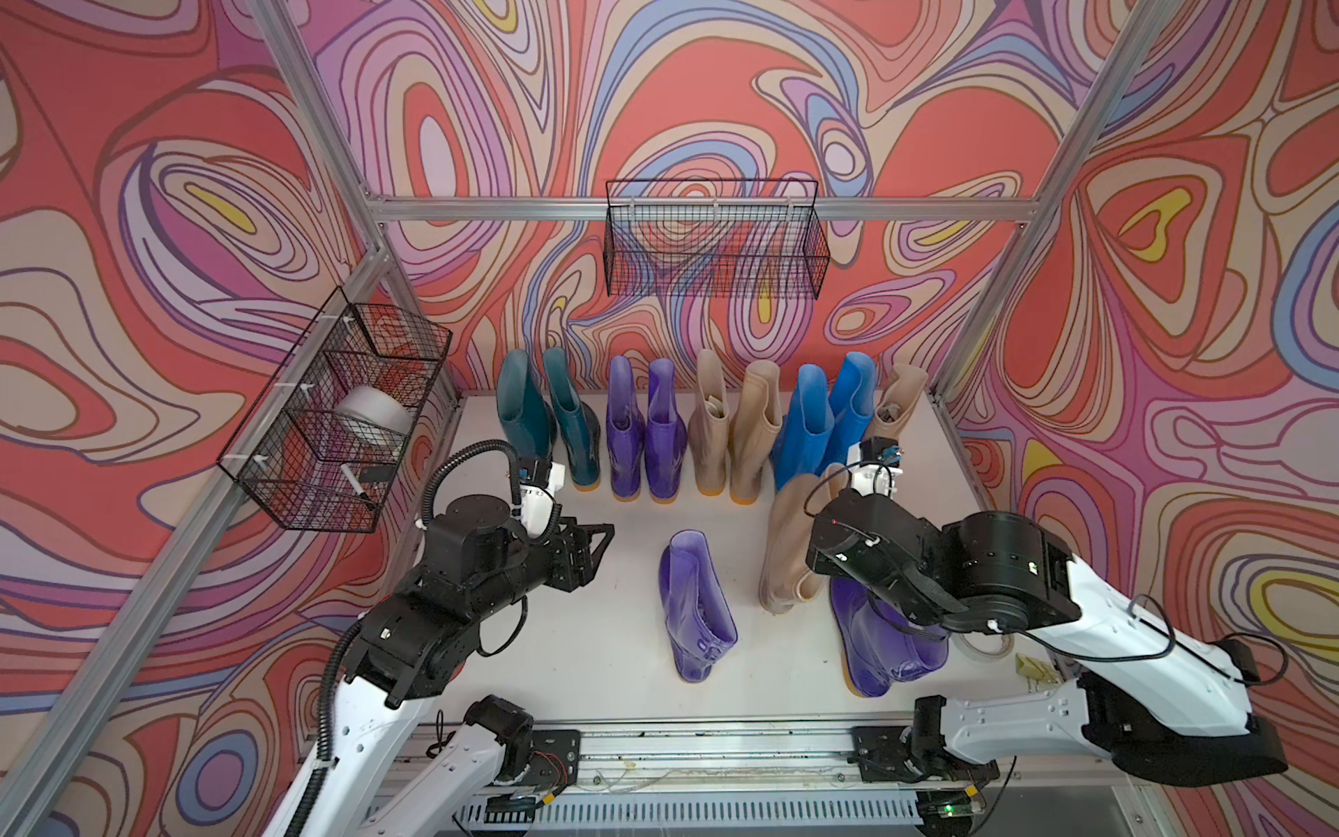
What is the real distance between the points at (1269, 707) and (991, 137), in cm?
83.8
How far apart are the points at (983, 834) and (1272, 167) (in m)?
0.882
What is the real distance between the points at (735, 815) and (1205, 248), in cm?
96.1
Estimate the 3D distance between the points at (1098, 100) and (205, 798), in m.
1.526
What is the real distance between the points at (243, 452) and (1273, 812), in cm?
128.7
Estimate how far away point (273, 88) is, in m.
0.722
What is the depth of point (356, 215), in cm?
89.2
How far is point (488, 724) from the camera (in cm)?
64.6
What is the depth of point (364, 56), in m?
0.748
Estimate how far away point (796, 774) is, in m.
0.742
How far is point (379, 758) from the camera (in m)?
0.407
